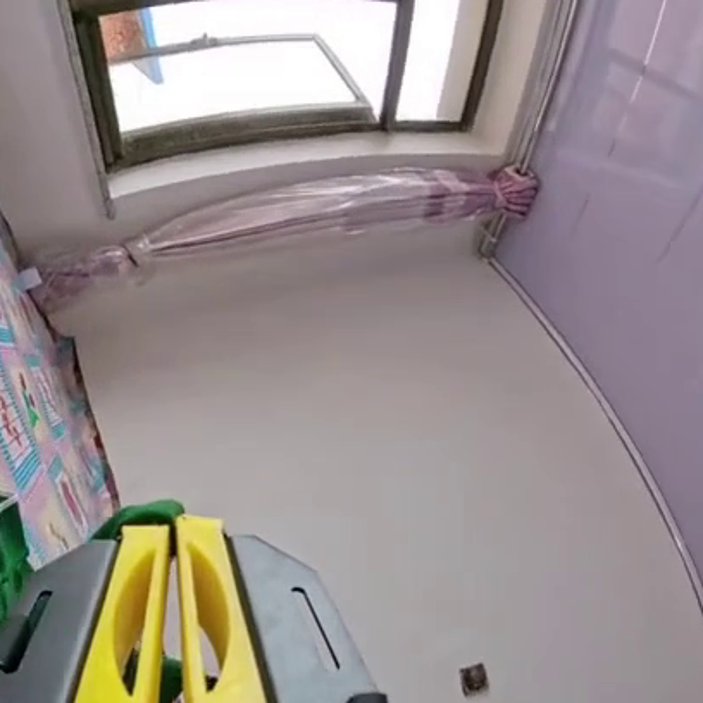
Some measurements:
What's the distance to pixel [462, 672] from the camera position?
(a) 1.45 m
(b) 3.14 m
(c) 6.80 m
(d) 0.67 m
a

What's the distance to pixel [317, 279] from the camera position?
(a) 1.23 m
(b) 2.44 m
b

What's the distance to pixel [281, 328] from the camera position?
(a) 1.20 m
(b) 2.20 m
b

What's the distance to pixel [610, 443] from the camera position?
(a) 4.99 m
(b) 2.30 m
b

